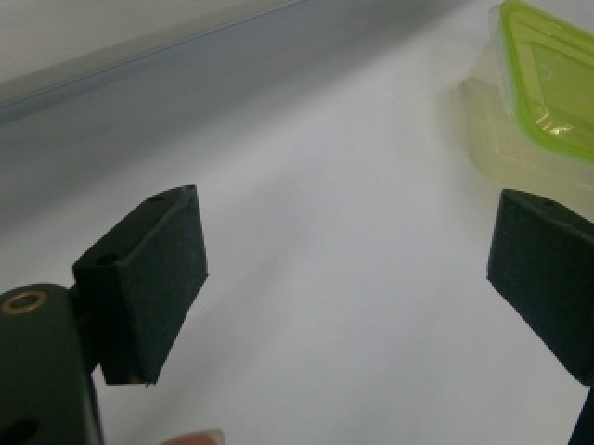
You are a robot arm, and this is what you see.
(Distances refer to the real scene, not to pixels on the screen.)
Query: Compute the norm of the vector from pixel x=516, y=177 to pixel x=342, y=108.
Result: Approx. 12.1 cm.
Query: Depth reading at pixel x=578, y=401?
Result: Approx. 19.1 cm.
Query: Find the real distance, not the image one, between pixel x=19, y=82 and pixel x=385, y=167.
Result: Approx. 16.4 cm.
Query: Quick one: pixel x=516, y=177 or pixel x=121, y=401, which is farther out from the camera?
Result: Pixel x=516, y=177.
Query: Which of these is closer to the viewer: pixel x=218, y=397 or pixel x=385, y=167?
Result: Pixel x=218, y=397.
